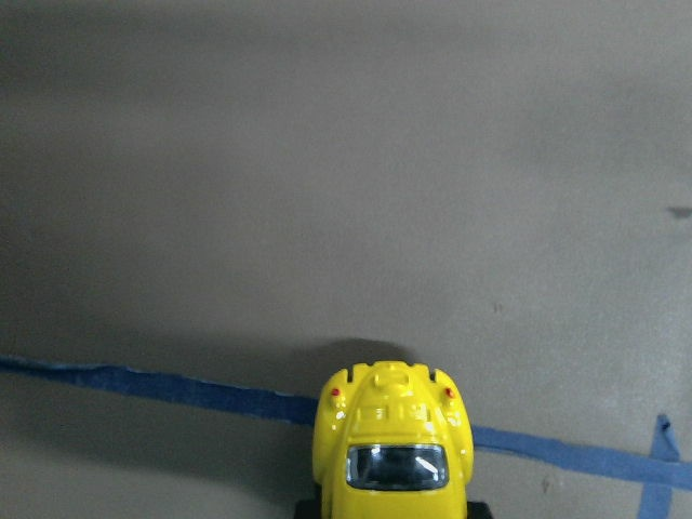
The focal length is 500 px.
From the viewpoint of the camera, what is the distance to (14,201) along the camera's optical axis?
0.170m

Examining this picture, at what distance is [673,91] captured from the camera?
162 mm

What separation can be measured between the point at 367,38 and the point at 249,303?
0.315 ft

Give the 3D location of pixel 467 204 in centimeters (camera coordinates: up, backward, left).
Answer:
(1.8, -16.5, -4.0)

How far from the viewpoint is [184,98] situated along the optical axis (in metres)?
0.166

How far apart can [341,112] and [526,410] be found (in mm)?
117

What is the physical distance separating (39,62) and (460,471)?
184 millimetres

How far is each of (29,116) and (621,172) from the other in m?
0.198

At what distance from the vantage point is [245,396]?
0.561 ft

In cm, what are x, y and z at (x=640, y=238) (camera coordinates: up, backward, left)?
(0.6, -16.4, -9.7)

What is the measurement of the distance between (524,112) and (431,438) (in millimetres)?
106

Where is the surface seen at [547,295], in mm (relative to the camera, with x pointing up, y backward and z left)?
(-13, -166, -67)

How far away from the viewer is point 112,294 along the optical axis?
171 mm

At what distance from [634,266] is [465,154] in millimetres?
67

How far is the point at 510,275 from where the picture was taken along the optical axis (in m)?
0.166

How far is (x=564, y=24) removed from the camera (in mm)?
161

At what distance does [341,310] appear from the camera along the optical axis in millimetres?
169

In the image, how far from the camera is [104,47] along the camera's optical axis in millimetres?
166
